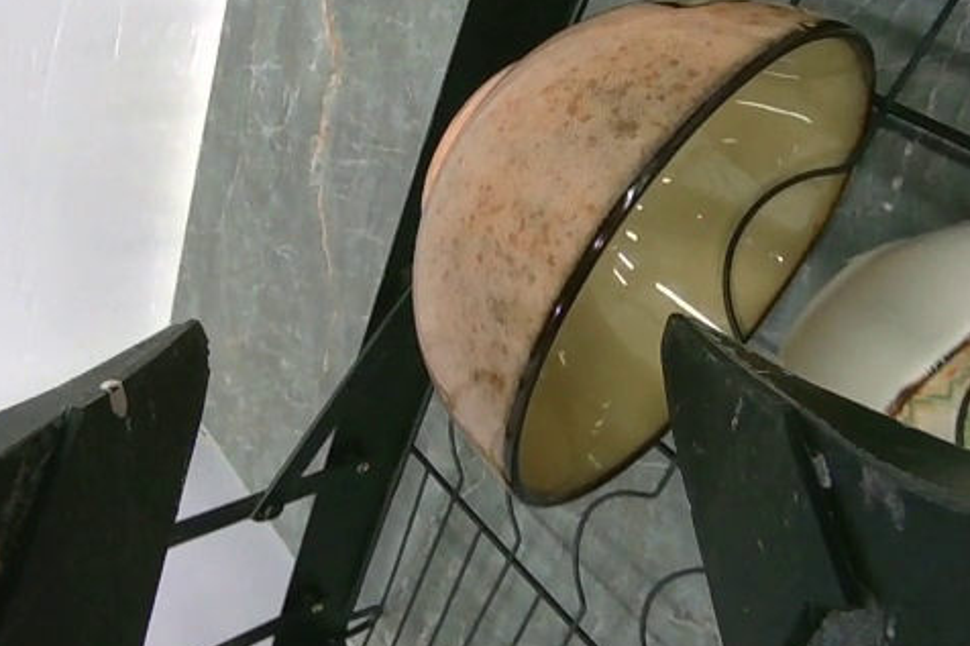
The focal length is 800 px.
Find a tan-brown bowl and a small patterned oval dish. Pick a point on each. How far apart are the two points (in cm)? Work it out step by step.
Tan-brown bowl: at (638, 153), depth ≈ 13.6 cm
Small patterned oval dish: at (950, 331), depth ≈ 14.3 cm
Offset across the image ≈ 6.6 cm
Depth offset = 14.3 - 13.6 = 0.7 cm
Straight-line distance = √(offset across the image² + depth offset²) = √(6.6² + 0.7²) = 6.6 cm
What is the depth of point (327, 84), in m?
0.410
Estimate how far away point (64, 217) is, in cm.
51.2
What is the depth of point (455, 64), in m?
0.246
